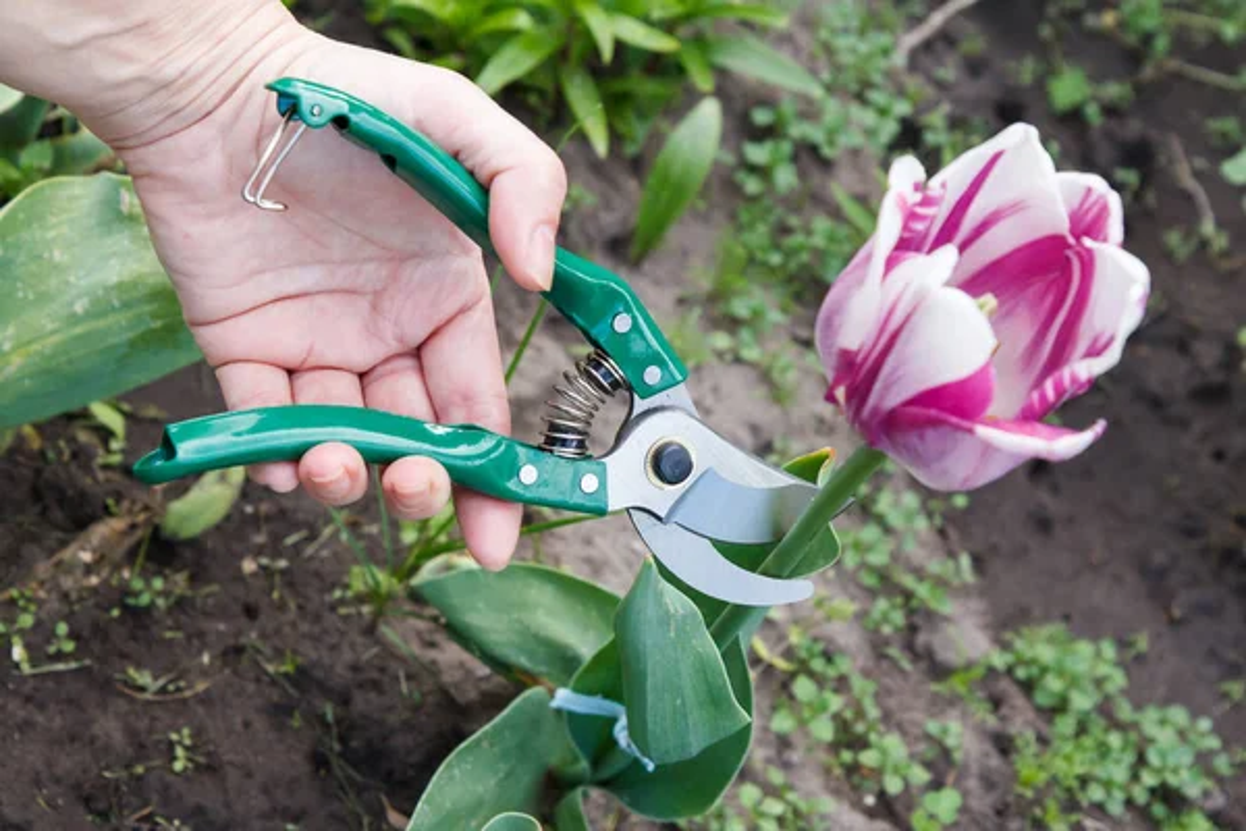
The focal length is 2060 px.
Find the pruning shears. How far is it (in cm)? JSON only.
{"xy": [553, 470], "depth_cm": 59.0}
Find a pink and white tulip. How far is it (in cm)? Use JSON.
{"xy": [981, 312], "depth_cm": 50.5}
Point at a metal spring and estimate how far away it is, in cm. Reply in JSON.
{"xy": [580, 404], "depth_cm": 59.8}
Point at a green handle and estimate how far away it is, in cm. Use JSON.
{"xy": [376, 447], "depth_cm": 56.8}
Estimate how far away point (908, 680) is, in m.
0.828
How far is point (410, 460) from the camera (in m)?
0.567
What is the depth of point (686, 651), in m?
0.569
